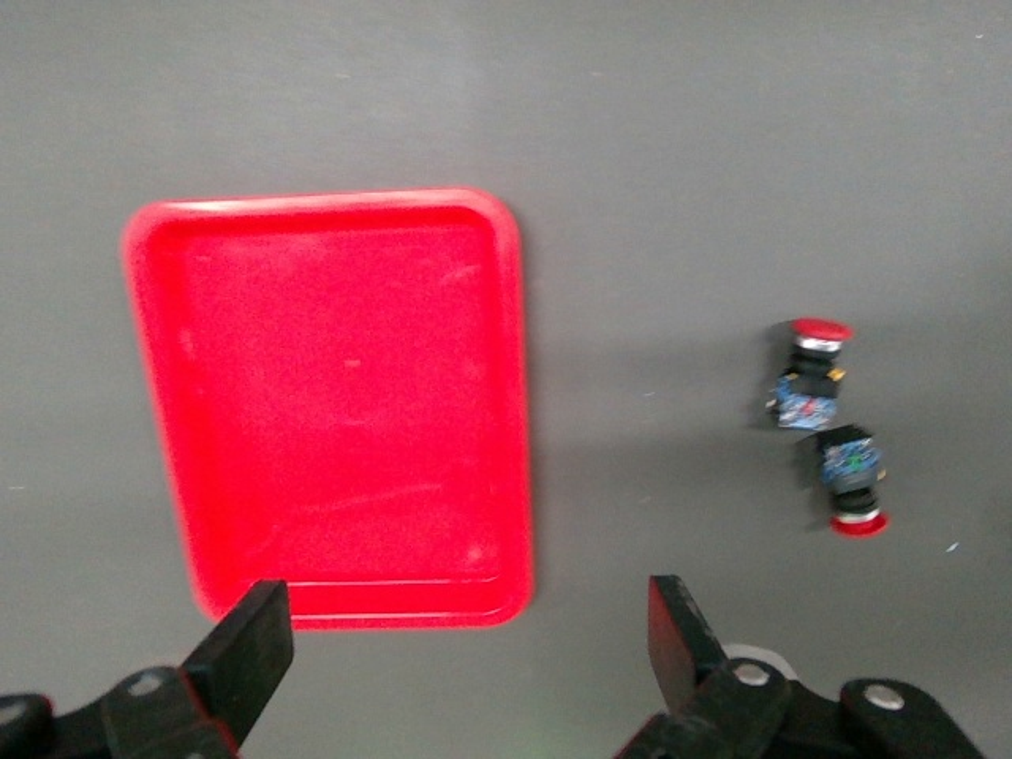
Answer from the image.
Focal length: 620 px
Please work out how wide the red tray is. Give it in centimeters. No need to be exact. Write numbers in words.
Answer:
twenty-seven centimetres
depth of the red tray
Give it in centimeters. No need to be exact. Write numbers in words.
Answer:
forty-five centimetres
